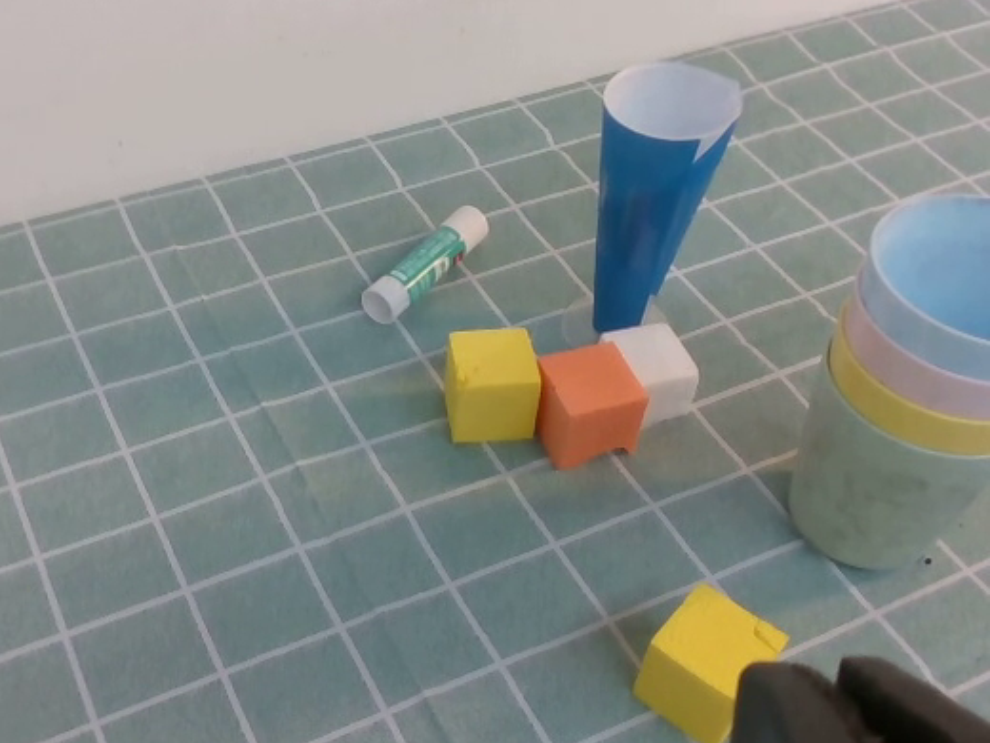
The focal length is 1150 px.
width of the orange block near (594, 401): 45 millimeters
